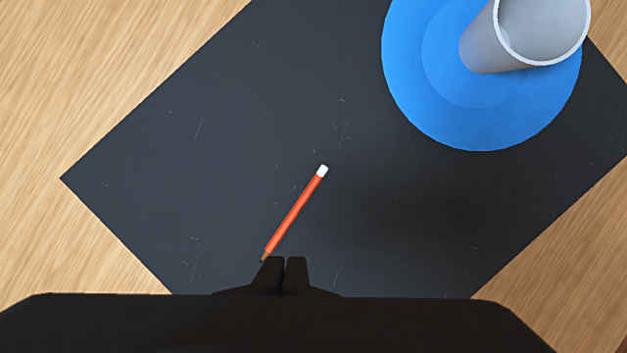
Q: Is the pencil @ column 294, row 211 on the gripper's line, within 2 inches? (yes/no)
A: Yes
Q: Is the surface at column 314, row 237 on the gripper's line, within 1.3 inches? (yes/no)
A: No
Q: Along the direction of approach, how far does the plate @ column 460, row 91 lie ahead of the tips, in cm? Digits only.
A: 24.8
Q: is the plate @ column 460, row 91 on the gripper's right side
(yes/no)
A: Yes
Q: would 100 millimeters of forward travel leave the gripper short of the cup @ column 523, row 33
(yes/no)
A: Yes
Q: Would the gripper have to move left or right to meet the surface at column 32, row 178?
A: left
